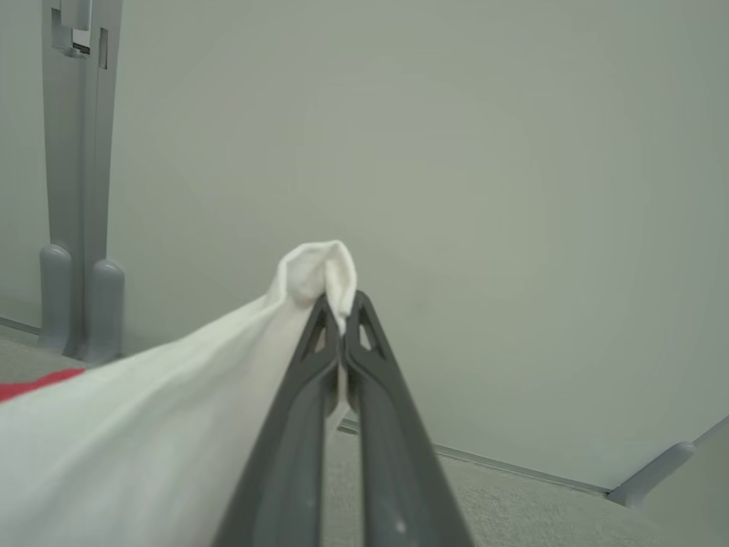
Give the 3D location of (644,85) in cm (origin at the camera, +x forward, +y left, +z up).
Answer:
(38.0, -27.2, 18.3)

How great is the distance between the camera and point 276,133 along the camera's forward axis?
385mm

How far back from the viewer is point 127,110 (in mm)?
365

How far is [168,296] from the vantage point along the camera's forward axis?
18.99 inches

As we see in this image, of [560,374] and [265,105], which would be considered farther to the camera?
[560,374]

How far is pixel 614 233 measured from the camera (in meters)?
0.464

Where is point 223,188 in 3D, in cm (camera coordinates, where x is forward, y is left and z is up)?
(41.2, 16.0, 9.7)

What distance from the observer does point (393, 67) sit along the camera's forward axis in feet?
1.181

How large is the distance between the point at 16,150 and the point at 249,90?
0.283 metres

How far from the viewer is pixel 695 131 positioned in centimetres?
40.6

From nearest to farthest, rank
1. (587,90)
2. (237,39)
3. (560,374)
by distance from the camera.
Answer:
(237,39)
(587,90)
(560,374)

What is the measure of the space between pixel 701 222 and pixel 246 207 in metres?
0.531

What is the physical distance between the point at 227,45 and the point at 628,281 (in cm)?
53.8

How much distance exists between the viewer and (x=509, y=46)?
0.356 m

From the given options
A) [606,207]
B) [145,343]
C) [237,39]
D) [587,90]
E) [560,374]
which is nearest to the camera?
[237,39]

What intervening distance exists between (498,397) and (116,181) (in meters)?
0.608

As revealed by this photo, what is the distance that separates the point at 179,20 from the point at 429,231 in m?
0.334

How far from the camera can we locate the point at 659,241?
47.2cm

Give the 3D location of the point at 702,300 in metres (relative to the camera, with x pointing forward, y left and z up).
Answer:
(0.522, -0.444, -0.035)

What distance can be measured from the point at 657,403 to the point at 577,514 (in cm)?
47.0

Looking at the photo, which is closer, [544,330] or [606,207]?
[606,207]

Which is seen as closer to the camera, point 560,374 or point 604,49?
point 604,49

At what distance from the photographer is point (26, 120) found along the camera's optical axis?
362 mm
